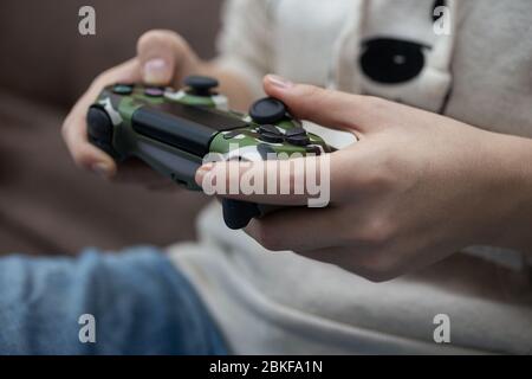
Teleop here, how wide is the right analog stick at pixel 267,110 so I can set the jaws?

About 0.019 meters.

